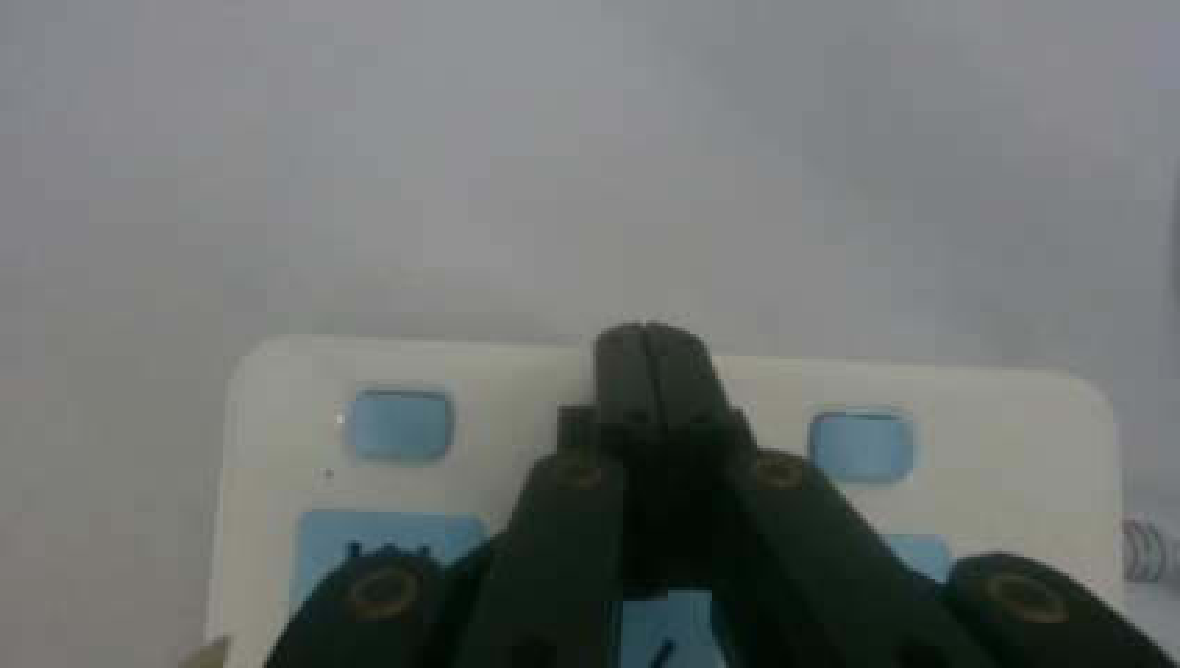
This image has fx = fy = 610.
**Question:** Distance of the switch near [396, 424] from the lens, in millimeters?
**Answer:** 108 millimeters.

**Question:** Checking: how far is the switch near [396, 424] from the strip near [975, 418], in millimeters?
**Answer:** 106 millimeters.

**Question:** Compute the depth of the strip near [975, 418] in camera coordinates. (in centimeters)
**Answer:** 11 centimeters.

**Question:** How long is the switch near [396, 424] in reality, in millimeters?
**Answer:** 19 millimeters.

